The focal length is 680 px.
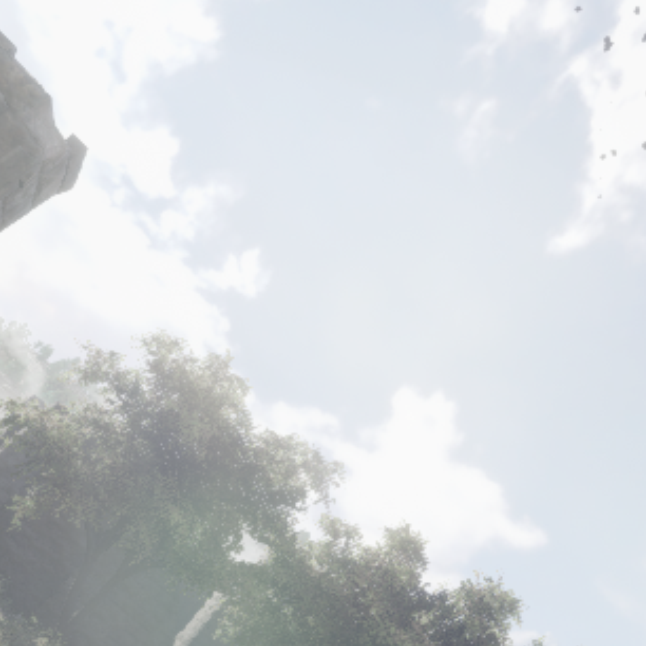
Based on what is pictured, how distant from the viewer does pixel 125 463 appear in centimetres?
1826

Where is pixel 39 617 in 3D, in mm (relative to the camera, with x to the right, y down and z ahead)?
(-9585, 10312, 24054)

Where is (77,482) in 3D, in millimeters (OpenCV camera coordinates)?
(-6281, 4307, 18471)

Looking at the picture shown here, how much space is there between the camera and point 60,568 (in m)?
24.9

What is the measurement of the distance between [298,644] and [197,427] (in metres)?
6.06

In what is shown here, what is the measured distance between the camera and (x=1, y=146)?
8.57 m

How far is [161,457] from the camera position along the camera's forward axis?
18814 millimetres

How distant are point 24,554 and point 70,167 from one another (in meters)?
17.2

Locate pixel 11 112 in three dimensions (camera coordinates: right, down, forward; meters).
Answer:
(-4.31, -2.90, 10.66)

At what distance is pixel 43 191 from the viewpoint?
40.6 feet

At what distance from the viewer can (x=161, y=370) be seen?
60.3 ft

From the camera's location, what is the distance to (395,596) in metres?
15.9

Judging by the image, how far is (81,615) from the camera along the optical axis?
17937 mm

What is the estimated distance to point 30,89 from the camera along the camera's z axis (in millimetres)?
10866

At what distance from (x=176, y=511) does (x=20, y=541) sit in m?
10.7
